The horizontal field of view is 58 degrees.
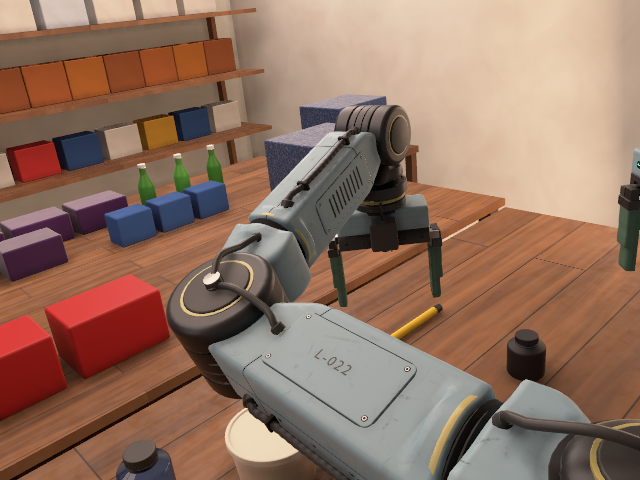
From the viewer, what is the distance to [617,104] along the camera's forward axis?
302.0 centimetres

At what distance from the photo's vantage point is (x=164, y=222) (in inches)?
97.86

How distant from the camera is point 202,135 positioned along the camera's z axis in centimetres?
468.5

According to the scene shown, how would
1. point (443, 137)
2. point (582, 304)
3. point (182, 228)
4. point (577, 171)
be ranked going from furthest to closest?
point (443, 137) > point (577, 171) > point (182, 228) > point (582, 304)

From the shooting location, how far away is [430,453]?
0.30 meters

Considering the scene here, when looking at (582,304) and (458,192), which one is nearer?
(582,304)

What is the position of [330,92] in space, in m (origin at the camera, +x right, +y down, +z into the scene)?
(0.082, -1.154, 4.521)

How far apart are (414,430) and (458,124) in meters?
3.65

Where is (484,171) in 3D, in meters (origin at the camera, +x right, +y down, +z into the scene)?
(1.065, -0.443, 3.742)

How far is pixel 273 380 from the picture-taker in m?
0.39

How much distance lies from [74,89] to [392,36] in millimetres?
2185

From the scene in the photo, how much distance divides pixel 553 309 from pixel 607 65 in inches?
93.44

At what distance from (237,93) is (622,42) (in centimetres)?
332.4

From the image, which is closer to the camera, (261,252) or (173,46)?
(261,252)

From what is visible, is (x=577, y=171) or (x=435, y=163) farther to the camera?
(x=435, y=163)

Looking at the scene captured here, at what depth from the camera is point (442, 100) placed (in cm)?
379.5

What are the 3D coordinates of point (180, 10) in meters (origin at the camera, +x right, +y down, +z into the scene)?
(-1.061, -1.746, 4.398)

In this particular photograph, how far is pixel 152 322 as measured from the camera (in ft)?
5.29

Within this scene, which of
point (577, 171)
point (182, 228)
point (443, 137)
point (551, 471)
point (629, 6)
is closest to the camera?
point (551, 471)

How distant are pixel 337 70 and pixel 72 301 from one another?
325.8 cm

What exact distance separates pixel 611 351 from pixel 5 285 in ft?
6.67

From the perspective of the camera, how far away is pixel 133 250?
92.46 inches

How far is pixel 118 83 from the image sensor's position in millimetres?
4117
